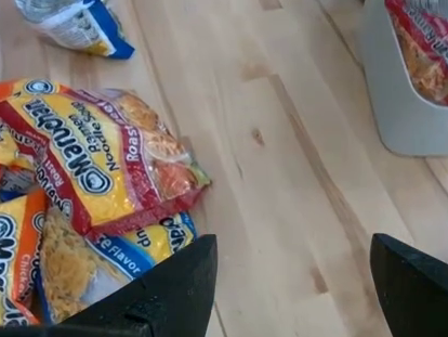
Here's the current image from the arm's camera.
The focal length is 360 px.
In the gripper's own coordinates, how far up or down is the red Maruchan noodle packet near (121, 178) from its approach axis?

21 mm down

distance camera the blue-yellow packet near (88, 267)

226 mm

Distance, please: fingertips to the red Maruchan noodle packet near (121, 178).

183 mm

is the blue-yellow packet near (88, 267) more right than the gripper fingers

no

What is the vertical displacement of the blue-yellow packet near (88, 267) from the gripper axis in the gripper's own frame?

67 mm down

